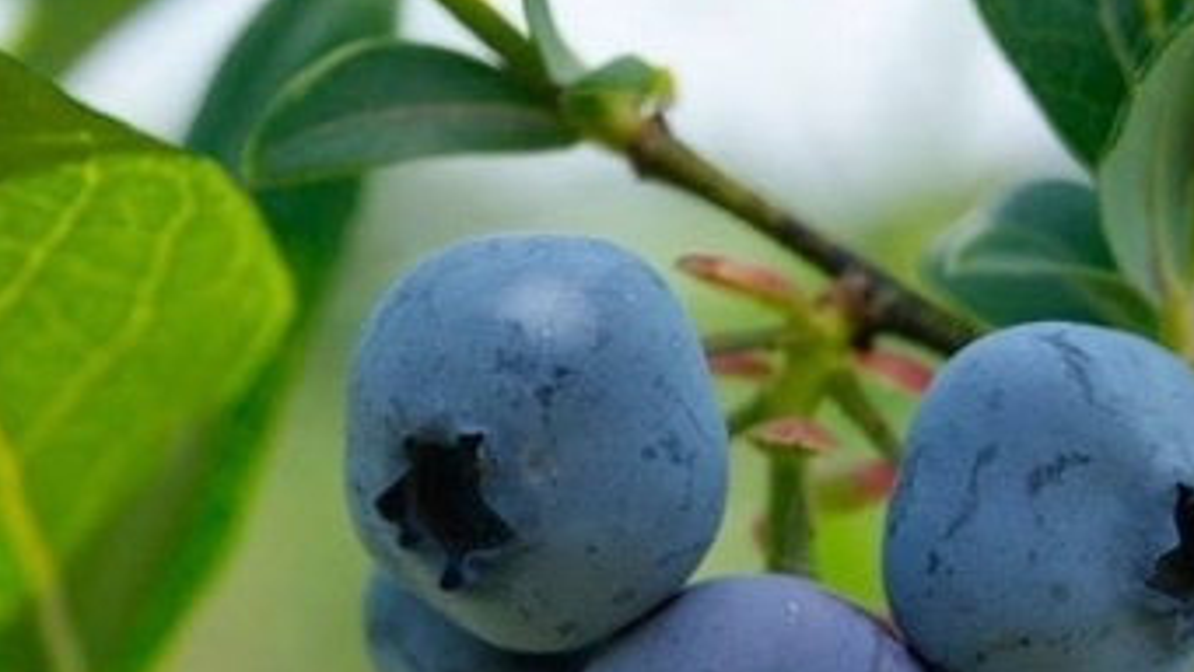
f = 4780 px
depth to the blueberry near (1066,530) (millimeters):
175
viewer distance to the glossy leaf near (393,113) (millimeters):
193
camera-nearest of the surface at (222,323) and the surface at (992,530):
surface at (992,530)
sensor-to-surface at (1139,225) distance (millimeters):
197
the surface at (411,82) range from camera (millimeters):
194
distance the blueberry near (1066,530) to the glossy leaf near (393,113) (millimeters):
36
